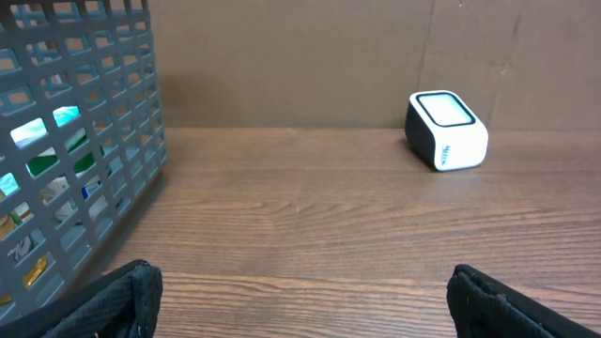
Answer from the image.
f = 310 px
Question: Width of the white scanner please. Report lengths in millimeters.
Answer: 123 mm

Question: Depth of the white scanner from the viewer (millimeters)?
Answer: 447 mm

